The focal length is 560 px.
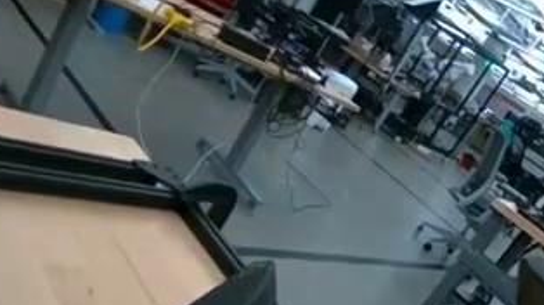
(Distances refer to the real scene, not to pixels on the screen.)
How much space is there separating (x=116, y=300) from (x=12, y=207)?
0.144 m

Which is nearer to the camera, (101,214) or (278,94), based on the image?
(101,214)

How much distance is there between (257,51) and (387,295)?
149.3cm

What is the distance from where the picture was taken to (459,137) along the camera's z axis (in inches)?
197.93

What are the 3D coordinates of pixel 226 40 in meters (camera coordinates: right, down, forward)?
(-0.197, -0.499, 2.571)

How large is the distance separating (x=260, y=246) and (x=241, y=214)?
27.9cm

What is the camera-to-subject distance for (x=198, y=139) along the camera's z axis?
3.527m

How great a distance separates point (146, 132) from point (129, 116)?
147mm

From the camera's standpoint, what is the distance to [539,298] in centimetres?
8.7

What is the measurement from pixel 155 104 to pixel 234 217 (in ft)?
3.784

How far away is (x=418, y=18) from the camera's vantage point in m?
5.206

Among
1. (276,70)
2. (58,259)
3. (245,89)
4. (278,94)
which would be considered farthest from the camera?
(245,89)

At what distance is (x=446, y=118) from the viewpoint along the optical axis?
5.115 metres

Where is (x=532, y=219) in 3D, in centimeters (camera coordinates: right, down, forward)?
(124.9, 31.8, 251.2)

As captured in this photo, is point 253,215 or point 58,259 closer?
point 58,259

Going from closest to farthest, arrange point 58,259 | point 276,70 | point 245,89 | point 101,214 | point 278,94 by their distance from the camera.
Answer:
1. point 58,259
2. point 101,214
3. point 276,70
4. point 278,94
5. point 245,89

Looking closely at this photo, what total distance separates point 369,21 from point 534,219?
325.1 cm

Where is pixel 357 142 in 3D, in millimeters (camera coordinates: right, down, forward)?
(865, -90, 5478)

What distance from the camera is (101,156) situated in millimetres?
699

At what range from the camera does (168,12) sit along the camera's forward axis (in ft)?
7.685

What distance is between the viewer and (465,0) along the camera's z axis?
514.1cm

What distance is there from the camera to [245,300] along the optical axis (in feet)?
0.273

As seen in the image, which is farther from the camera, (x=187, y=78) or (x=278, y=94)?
(x=187, y=78)
